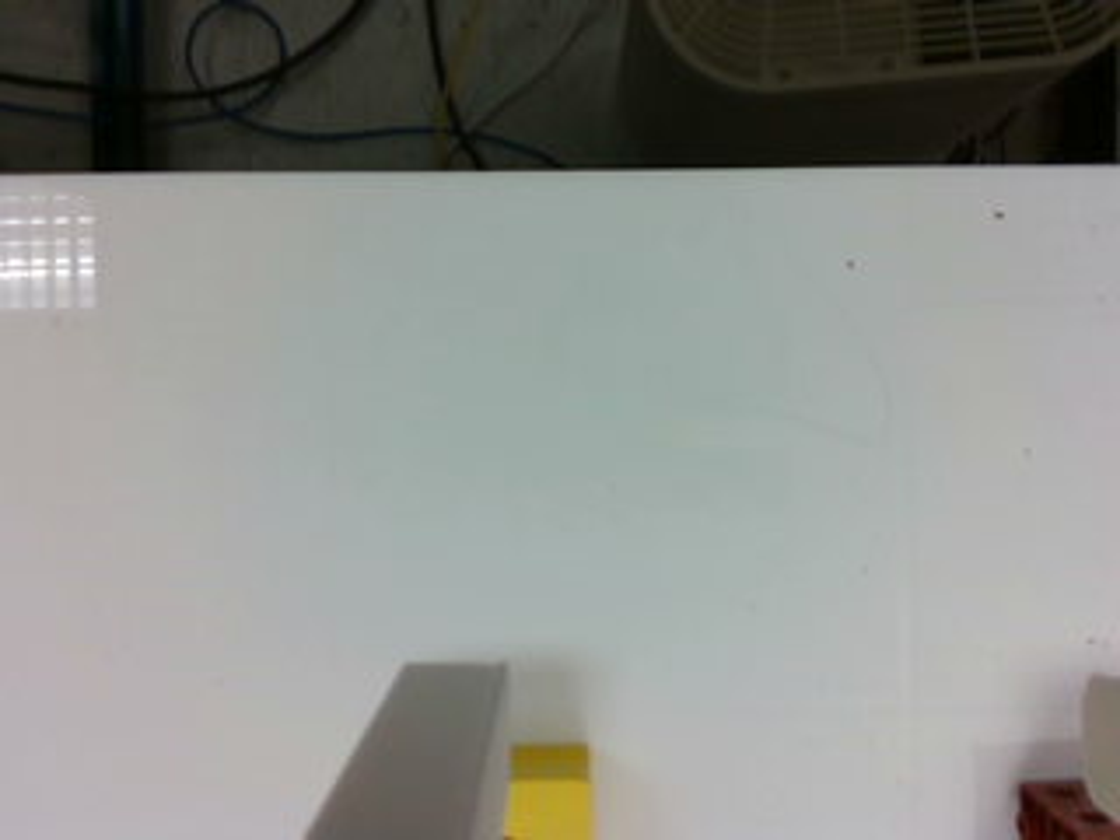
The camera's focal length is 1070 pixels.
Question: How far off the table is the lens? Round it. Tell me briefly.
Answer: The camera is 13 inches above the table.

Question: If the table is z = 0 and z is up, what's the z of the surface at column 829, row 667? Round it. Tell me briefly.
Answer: The surface at column 829, row 667 is 0 inches above the table.

